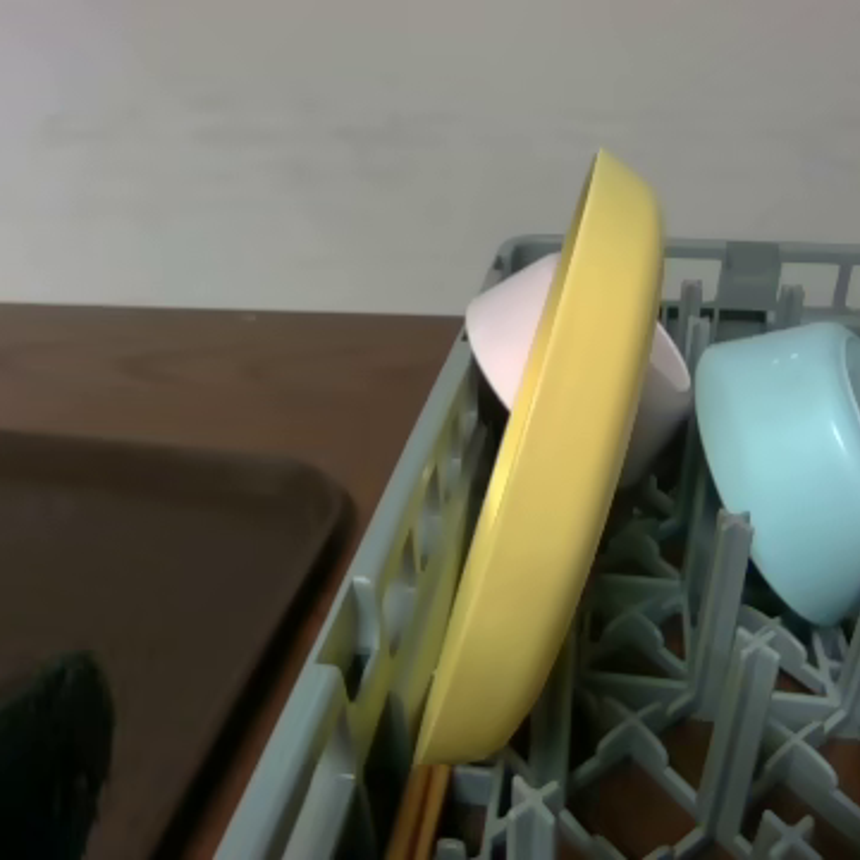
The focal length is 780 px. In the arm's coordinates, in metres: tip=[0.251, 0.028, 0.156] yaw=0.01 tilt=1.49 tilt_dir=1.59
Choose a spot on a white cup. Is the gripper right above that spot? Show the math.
White cup: at (502, 311)
Where the gripper would land: below the image
Offset right in the image ~ 0.007 m
Offset up in the image ~ 0.262 m
Image right, in the arm's axes = (cos(yaw), sin(yaw)) = (cos(0.01), sin(0.01)) = (1.000, 0.010)
Image up, in the arm's axes = (-sin(yaw), cos(yaw)) = (-0.010, 1.000)
Move = offset right * image right + offset up * image up = 0.007 * (1.000, 0.010) + 0.262 * (-0.010, 1.000) = (0.004, 0.262) m
New position = tip + move = (0.251, 0.028) + (0.004, 0.262) = (0.255, 0.290) m
Length of the move = sqrt(0.004**2 + 0.262**2) = 0.262 m
Lined up (within 0.02 m)? 0.262 >= 0.02, so no
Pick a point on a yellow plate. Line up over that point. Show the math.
Yellow plate: at (576, 395)
Where the gripper would land: below the image
Offset right in the image ~ 0.021 m
Offset up in the image ~ 0.080 m
Image right, in the arm's axes = (cos(yaw), sin(yaw)) = (cos(0.01), sin(0.01)) = (1.000, 0.010)
Image up, in the arm's axes = (-sin(yaw), cos(yaw)) = (-0.010, 1.000)
Move = offset right * image right + offset up * image up = 0.021 * (1.000, 0.010) + 0.080 * (-0.010, 1.000) = (0.020, 0.080) m
New position = tip + move = (0.251, 0.028) + (0.020, 0.080) = (0.271, 0.108) m
Length of the move = sqrt(0.020**2 + 0.080**2) = 0.082 m
Already lined up (within 0.02 m)? 0.082 >= 0.02, so no
